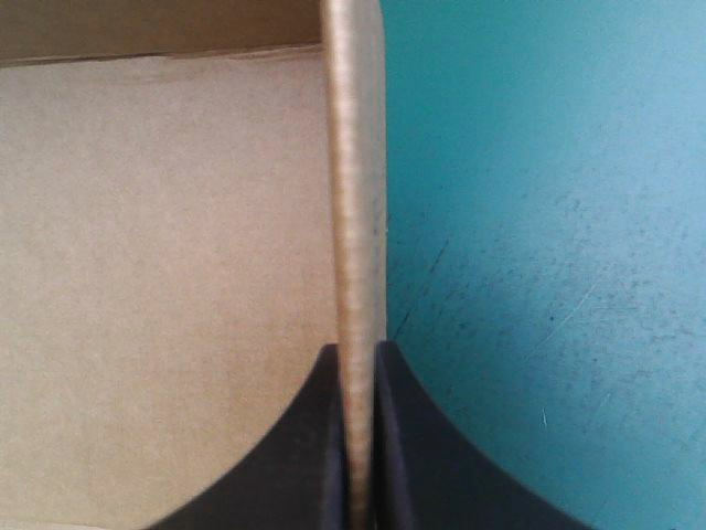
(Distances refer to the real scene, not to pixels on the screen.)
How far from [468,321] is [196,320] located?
0.19m

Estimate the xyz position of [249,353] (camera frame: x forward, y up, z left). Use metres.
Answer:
(0.195, -0.041, 0.036)

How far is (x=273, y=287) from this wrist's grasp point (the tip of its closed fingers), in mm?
77

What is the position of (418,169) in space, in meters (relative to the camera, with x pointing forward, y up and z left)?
(0.387, 0.050, -0.047)

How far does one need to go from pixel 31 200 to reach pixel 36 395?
2.94 inches

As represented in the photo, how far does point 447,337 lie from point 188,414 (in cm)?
18.6

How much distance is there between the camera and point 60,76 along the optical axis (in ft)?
0.65

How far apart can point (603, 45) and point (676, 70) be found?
47 mm

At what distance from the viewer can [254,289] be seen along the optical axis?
0.19 meters

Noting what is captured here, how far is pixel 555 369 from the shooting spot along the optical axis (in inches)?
12.26

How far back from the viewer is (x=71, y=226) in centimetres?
20.2

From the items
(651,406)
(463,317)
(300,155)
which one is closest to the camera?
(300,155)

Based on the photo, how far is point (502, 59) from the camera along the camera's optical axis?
0.39 meters

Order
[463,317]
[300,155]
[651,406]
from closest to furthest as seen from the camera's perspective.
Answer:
[300,155] < [651,406] < [463,317]

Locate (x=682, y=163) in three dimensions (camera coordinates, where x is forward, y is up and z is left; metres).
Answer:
(0.316, 0.043, -0.189)

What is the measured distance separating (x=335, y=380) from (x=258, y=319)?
0.322ft

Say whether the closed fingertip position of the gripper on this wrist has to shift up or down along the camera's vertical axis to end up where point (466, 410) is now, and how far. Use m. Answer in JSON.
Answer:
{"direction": "down", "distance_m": 0.069}

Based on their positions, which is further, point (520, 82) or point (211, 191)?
point (520, 82)

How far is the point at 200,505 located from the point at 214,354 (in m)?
0.14

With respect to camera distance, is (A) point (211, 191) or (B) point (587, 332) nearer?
(A) point (211, 191)

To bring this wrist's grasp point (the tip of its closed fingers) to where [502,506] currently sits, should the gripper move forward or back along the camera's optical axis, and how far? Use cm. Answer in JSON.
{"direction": "back", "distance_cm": 5.9}

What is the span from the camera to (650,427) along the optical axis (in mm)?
284

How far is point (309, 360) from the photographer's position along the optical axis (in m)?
0.19

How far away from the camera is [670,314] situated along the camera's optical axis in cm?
29.6

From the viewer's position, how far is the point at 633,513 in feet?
0.91

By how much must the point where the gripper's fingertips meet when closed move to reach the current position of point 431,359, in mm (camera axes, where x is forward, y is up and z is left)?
(220, -43, -49)

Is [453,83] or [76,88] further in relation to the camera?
[453,83]
